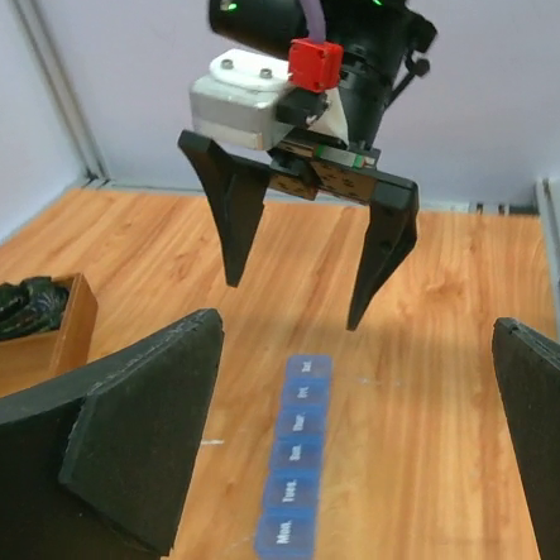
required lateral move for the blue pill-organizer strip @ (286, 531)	left
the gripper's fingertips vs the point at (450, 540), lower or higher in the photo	higher
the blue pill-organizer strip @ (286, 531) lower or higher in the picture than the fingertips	lower
